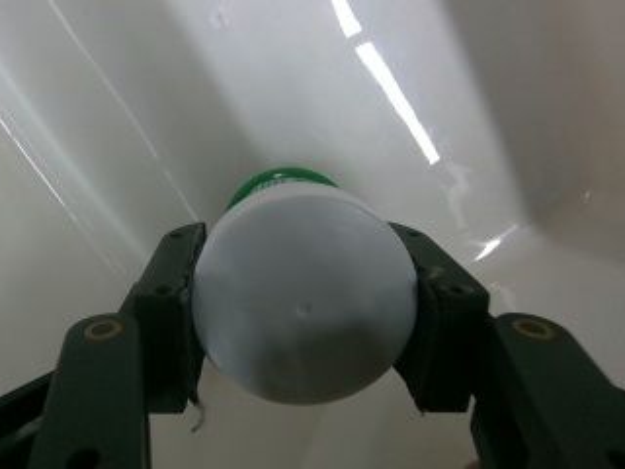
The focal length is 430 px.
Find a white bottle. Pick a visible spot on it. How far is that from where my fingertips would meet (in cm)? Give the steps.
Where the fingertips would meet: at (290, 259), depth ≈ 11.2 cm
White bottle: at (305, 286), depth ≈ 7.7 cm
Forward = object depth − fingertip depth = 7.7 − 11.2 = -3.5 cm
Right of the fingertips ≈ 0.0 cm
Down from the fingertips ≈ 0.3 cm
Distance = √(forward² + right² + down²) = √((-3.5)² + 0.0² + 0.3²) = 3.5 cm
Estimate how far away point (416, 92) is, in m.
0.124
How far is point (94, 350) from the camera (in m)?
0.065
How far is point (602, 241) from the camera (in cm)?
12.6
